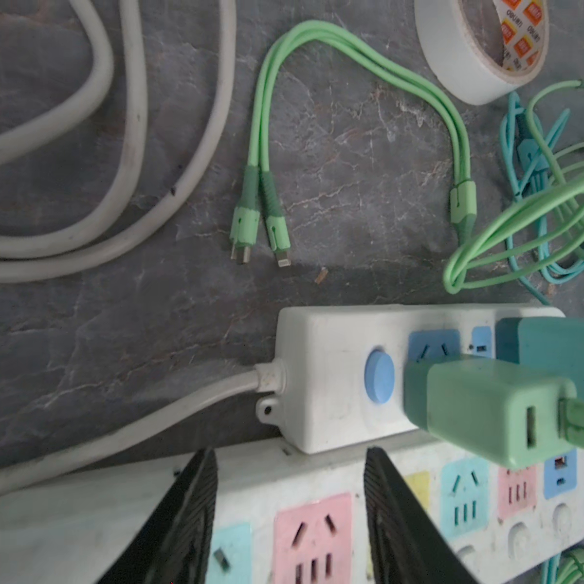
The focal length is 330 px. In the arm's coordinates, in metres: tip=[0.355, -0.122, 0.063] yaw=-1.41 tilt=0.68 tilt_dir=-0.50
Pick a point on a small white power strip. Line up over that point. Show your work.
Small white power strip: pixel (325, 412)
Where the gripper would land: (235, 415)
Gap right in the picture ≈ 0.026 m
Gap up in the picture ≈ 0.006 m
Picture right, in the arm's axes = (cos(yaw), sin(yaw)) = (cos(-1.41), sin(-1.41)) = (0.160, -0.987)
Picture up, in the arm's axes = (-sin(yaw), cos(yaw)) = (0.987, 0.160)
Move = gap right × picture right + gap up × picture up = 0.026 × (0.160, -0.987) + 0.006 × (0.987, 0.160) = (0.010, -0.025) m
New position = tip + move = (0.355, -0.122) + (0.010, -0.025) = (0.365, -0.147) m
Length of the move = √(0.010² + (-0.025)²) = 0.027 m
Lined up before the move (within 0.02 m)? 0.027 ≥ 0.02, so no
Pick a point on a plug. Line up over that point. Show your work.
Plug: pixel (244, 228)
Where the gripper would land: (235, 415)
Gap right in the picture ≈ -0.003 m
Gap up in the picture ≈ 0.071 m
Picture right, in the arm's axes = (cos(yaw), sin(yaw)) = (cos(-1.41), sin(-1.41)) = (0.160, -0.987)
Picture up, in the arm's axes = (-sin(yaw), cos(yaw)) = (0.987, 0.160)
Move = gap right × picture right + gap up × picture up = -0.003 × (0.160, -0.987) + 0.071 × (0.987, 0.160) = (0.070, 0.014) m
New position = tip + move = (0.355, -0.122) + (0.070, 0.014) = (0.425, -0.108) m
Length of the move = √(0.070² + 0.014²) = 0.071 m
Lined up before the move (within 0.02 m)? 0.071 ≥ 0.02, so no
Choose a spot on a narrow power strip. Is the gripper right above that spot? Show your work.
Narrow power strip: pixel (52, 532)
Where the gripper would land: (235, 415)
Gap right in the picture ≈ -0.060 m
Gap up in the picture ≈ -0.012 m
Picture right, in the arm's axes = (cos(yaw), sin(yaw)) = (cos(-1.41), sin(-1.41)) = (0.160, -0.987)
Picture up, in the arm's axes = (-sin(yaw), cos(yaw)) = (0.987, 0.160)
Move = gap right × picture right + gap up × picture up = -0.060 × (0.160, -0.987) + (-0.012) × (0.987, 0.160) = (-0.021, 0.057) m
New position = tip + move = (0.355, -0.122) + (-0.021, 0.057) = (0.334, -0.065) m
Length of the move = √((-0.021)² + 0.057²) = 0.061 m
Lined up (within 0.02 m)? 0.061 ≥ 0.02, so no
